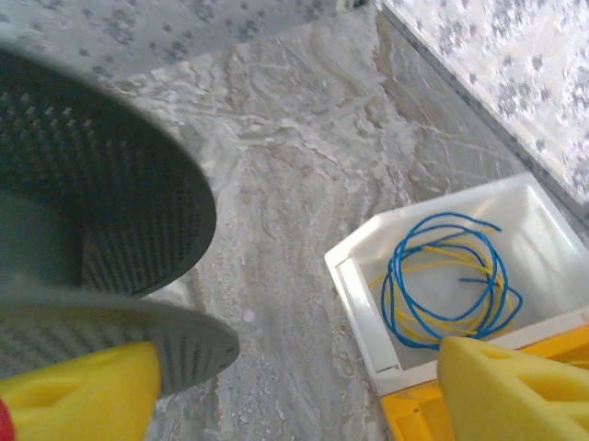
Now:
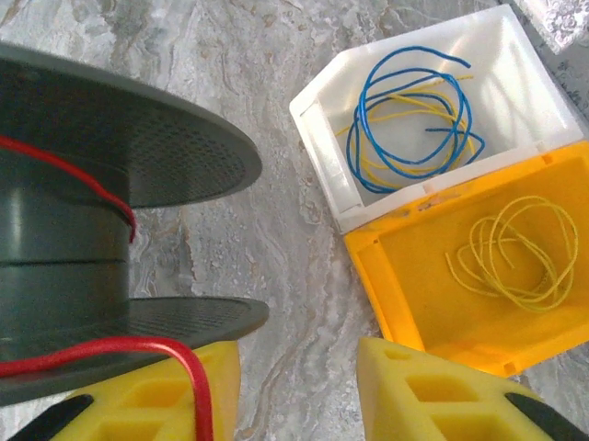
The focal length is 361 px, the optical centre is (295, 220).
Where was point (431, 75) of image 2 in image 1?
[461, 232]
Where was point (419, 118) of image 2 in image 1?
[452, 268]
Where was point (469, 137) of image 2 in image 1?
[507, 293]
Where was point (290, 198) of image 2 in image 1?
[323, 348]
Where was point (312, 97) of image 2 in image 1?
[346, 252]
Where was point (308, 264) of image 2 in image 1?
[342, 424]
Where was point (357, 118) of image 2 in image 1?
[391, 270]
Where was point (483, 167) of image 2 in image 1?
[527, 337]
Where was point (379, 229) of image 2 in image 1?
[420, 397]
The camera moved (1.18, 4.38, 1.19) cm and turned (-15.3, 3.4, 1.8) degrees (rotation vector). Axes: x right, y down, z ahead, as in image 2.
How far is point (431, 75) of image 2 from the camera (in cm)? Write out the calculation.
In image 1: (461, 232)
Lens distortion: small
Corrected for the turn = (461, 232) rotated by (15.3, -3.4, -1.8) degrees = (439, 130)
Disparity in y = 130 - 75 = 55 px
Pixels from centre = 130 - 220 = -90 px
Depth = (focal length × move down - pixels from centre × move ahead) / disparity = (361 × 4.38 - (-90) × 1.19) / 55 = (1581.18 - (-107.1)) / 55 = 1688.28 / 55 = 30.7 cm
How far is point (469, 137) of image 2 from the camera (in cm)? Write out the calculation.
In image 1: (507, 293)
Lens distortion: small
Corrected for the turn = (507, 293) rotated by (15.3, -3.4, -1.8) degrees = (477, 189)
Disparity in y = 189 - 137 = 52 px
Pixels from centre = 189 - 220 = -31 px
Depth = (focal length × move down - pixels from centre × move ahead) / disparity = (361 × 4.38 - (-31) × 1.19) / 52 = (1581.18 - (-36.89)) / 52 = 1618.07 / 52 = 31.1 cm
